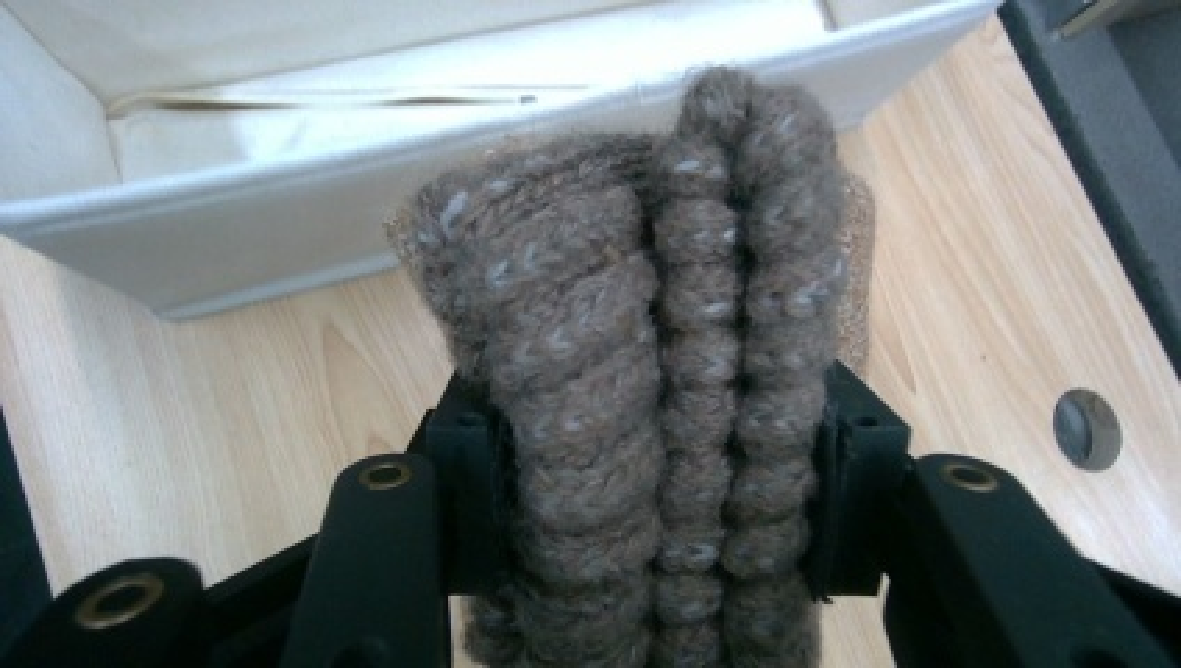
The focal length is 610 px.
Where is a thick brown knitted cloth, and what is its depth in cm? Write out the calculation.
Location: (625, 257)
Edge pixels: (459, 370), (827, 366)
Span in the image = sqrt((827 - 459)**2 + (370 - 366)**2) = 368 px
Physical span ~ 4.8 cm
Depth = focal length * physical span / span in the image = 610 * 4.8 / 368 = 8.0 cm
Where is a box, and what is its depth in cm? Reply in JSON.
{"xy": [227, 129], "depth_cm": 27.7}
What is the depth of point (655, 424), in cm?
7.9
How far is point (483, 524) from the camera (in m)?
0.076
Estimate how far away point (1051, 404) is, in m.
0.352
